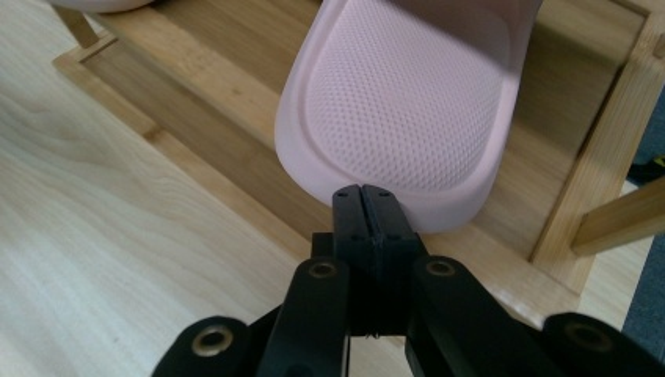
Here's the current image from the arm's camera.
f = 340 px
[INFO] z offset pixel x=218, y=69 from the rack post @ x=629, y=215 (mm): 41
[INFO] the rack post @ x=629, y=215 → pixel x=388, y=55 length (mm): 98
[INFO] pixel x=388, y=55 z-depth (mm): 124
